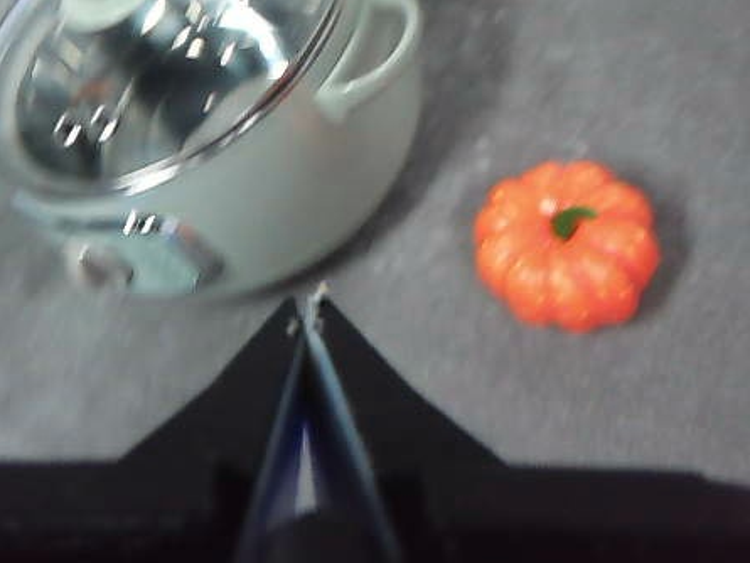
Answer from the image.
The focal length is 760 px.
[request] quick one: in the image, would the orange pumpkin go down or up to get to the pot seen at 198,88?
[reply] up
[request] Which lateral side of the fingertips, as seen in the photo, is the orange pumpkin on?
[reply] right
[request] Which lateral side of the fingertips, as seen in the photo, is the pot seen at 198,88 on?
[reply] left
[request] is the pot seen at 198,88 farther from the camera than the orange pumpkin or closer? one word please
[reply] farther
